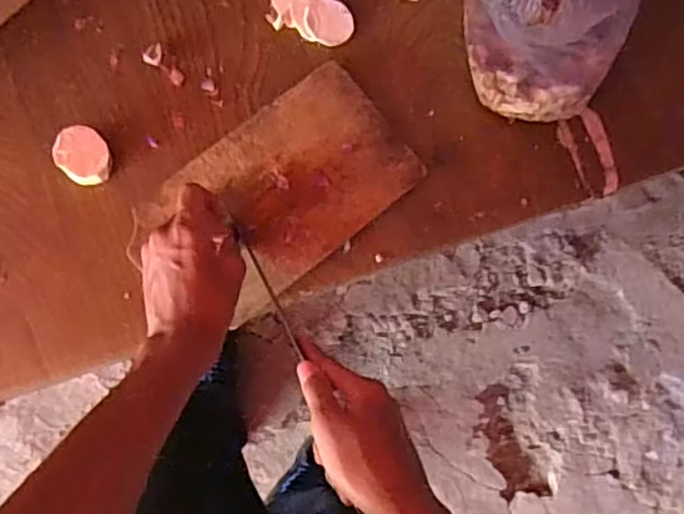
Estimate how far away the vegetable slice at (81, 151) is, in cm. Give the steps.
Edges: (81, 125), (81, 185)
Real span ≈ 5.1 cm
Apparent span = 185 − 125 = 60 px
Focal length ≈ 690 px
Depth = focal length × real span / apparent span = 690 × 5.1 / 60 = 58.6 cm
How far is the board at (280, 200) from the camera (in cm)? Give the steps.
Edges: (136, 265), (356, 83)
Real span ≈ 24.8 cm
Apparent span = √((356 − 136)² + (265 − 83)²) = 286 px
Depth = focal length × real span / apparent span = 690 × 24.8 / 286 = 59.8 cm
